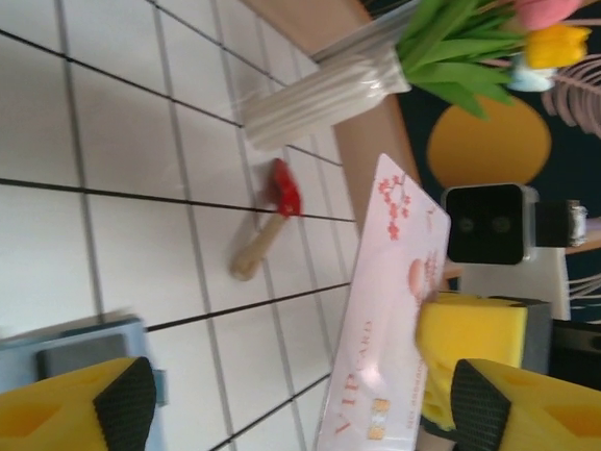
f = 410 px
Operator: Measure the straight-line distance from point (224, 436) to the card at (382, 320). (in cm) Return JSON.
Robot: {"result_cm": 26.1}
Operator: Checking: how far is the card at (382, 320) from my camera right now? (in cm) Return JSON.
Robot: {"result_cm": 12.2}
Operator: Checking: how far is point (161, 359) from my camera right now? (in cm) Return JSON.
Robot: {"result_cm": 29.4}
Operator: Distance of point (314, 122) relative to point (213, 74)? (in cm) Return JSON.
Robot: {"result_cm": 12.3}
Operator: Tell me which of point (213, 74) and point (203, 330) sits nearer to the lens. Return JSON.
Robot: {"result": "point (203, 330)"}
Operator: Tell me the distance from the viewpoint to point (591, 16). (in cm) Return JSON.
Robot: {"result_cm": 61.4}
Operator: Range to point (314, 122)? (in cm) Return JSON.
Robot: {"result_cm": 44.3}
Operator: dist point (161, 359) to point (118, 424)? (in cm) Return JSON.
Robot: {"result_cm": 23.3}
